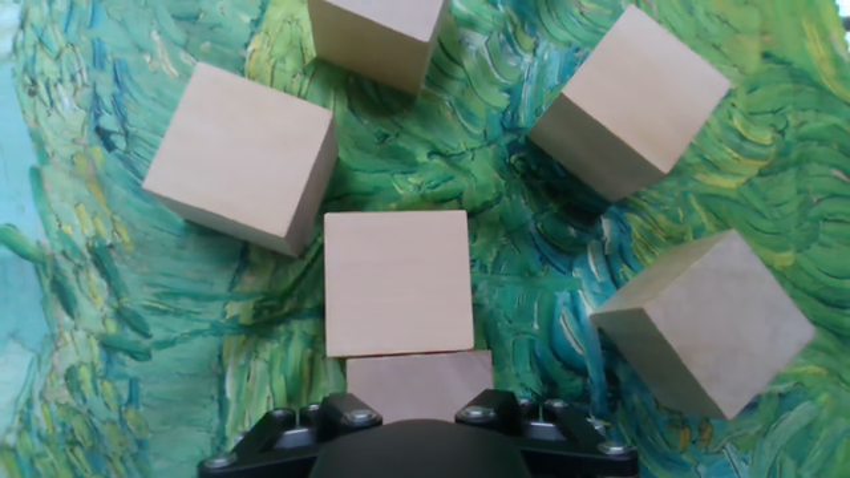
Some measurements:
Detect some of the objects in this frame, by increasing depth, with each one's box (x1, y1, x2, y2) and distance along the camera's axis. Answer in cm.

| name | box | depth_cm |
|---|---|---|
| wooden cube | [347, 352, 493, 424] | 24.0 |
| wooden cube | [143, 64, 337, 256] | 24.6 |
| wooden cube | [325, 211, 474, 357] | 24.6 |
| wooden cube | [592, 231, 815, 420] | 25.5 |
| wooden cube | [529, 7, 730, 202] | 26.9 |
| wooden cube | [308, 0, 448, 96] | 27.4 |

